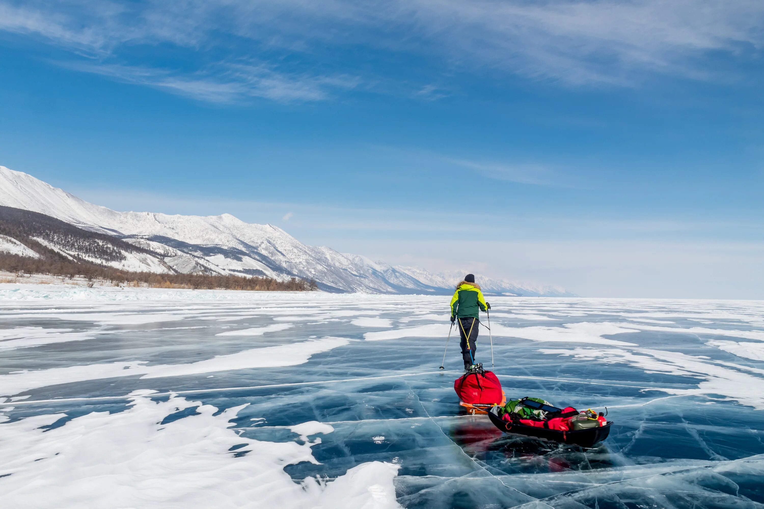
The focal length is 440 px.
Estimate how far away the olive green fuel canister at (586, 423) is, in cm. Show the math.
Endpoints: (572, 424), (598, 420)
Actual span ~ 30.5 cm
Apparent span = sqrt((598 - 572)**2 + (424 - 420)**2) = 26 px
Distance = focal length * actual span / apparent span = 440 * 30.5 / 26 = 516.2 cm
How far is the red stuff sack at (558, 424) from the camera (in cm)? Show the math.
Endpoints: (546, 423), (568, 423)
Actual span ~ 25.1 cm
Apparent span = 568 - 546 = 22 px
Distance = focal length * actual span / apparent span = 440 * 25.1 / 22 = 502.0 cm
